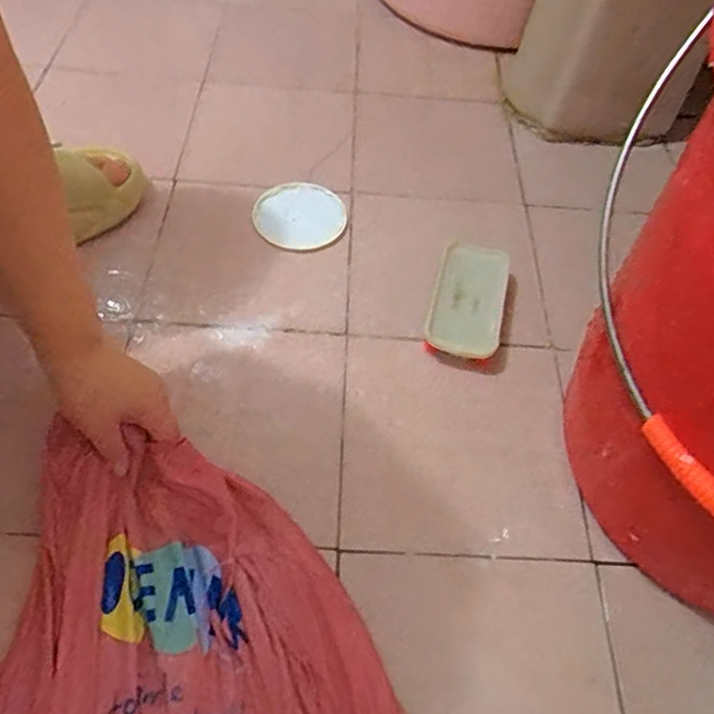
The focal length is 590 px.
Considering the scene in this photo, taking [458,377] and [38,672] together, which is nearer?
[38,672]

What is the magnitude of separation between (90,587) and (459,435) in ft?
1.020

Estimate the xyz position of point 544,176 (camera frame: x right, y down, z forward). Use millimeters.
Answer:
(227, -218, 708)

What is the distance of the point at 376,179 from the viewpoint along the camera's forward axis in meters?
0.679

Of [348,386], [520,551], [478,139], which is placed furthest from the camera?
[478,139]

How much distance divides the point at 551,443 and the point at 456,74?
546 mm

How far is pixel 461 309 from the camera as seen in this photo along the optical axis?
0.561 metres

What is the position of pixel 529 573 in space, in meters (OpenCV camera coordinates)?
(0.135, 0.169, 0.458)

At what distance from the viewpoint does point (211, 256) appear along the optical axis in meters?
0.603

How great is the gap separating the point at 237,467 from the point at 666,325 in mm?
332

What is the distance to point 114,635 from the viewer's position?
404 mm

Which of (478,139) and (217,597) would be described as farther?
(478,139)

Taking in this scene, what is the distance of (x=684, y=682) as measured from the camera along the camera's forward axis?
0.427m

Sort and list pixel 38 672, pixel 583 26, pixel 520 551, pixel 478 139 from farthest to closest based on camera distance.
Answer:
pixel 583 26
pixel 478 139
pixel 520 551
pixel 38 672

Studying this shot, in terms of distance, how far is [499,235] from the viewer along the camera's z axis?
64.4 centimetres

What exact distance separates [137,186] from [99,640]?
442 mm

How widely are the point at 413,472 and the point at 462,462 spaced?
0.044m

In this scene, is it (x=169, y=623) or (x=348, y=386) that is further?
(x=348, y=386)

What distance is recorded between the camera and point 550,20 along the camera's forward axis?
850 millimetres

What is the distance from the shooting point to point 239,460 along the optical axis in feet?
1.601

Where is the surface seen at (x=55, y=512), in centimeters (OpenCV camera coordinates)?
(-22.2, 11.5, 43.1)

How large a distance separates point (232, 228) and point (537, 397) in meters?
0.355

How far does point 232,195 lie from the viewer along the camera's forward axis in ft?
2.133
